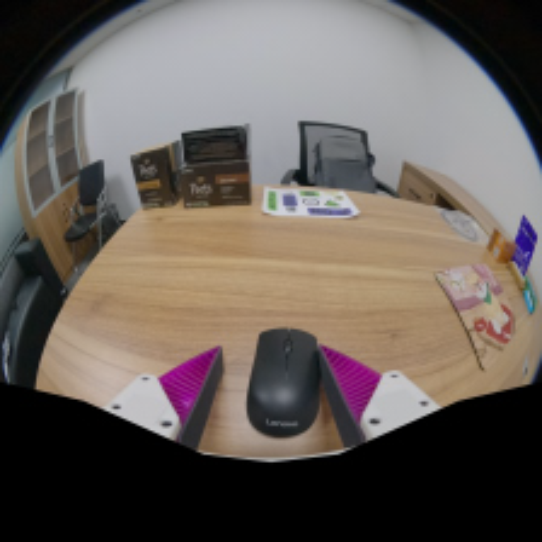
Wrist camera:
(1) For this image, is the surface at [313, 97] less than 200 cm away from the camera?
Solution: Yes
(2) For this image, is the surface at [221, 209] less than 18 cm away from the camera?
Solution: No
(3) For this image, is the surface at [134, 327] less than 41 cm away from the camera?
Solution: Yes
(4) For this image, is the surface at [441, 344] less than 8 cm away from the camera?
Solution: No
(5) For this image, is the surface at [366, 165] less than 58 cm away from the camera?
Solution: No
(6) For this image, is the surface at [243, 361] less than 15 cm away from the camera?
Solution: No
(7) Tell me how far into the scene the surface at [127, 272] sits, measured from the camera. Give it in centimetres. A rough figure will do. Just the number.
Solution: 28
